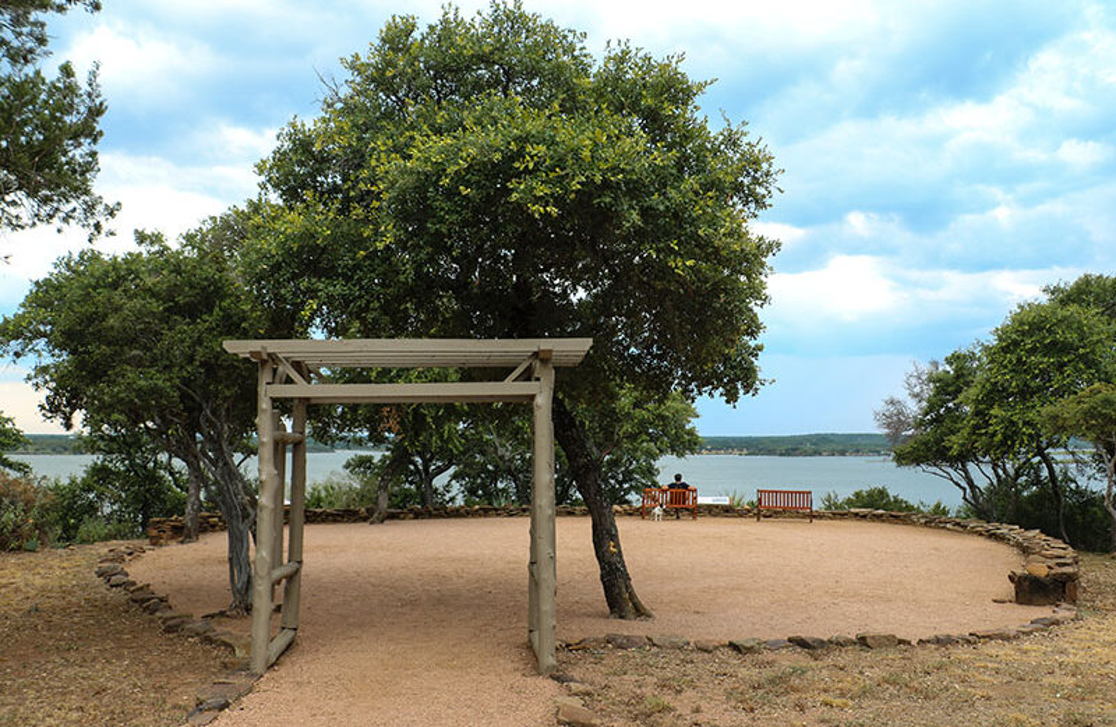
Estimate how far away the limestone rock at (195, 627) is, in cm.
910.2
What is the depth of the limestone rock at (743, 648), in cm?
791.4
